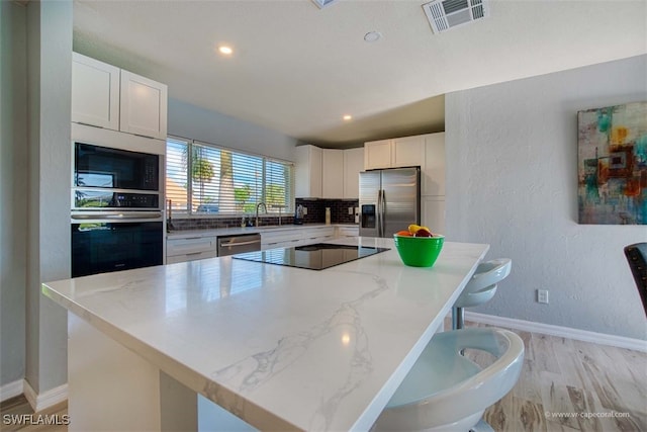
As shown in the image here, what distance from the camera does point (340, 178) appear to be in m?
5.02

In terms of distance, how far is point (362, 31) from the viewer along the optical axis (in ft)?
6.42

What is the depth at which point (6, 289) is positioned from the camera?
5.57 ft

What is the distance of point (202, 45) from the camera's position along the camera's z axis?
83.0 inches

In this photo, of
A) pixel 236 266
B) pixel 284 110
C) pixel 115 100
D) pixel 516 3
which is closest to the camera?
pixel 236 266

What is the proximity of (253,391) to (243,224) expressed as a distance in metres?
3.72

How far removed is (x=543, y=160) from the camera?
2633 mm

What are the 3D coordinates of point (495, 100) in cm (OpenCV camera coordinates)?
(166, -111, 283)

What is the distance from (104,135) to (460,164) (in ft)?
10.1

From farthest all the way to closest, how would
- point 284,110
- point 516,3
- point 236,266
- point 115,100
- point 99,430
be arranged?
point 284,110, point 115,100, point 516,3, point 236,266, point 99,430

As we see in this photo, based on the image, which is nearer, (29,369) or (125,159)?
(29,369)

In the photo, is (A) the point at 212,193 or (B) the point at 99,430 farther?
(A) the point at 212,193

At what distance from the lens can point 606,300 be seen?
2.42 m

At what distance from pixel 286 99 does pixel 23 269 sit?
253 cm

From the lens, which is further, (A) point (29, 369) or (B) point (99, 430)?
(A) point (29, 369)

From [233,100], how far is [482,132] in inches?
103

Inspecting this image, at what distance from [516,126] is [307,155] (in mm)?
2854

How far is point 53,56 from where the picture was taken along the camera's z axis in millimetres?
1657

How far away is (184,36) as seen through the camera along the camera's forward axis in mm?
2016

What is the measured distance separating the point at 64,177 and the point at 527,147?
3548 mm

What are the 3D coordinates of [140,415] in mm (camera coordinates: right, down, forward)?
(-422, 458, 675)

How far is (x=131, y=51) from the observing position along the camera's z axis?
2.19 metres

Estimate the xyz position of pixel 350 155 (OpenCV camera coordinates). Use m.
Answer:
(0.45, -1.03, 4.97)
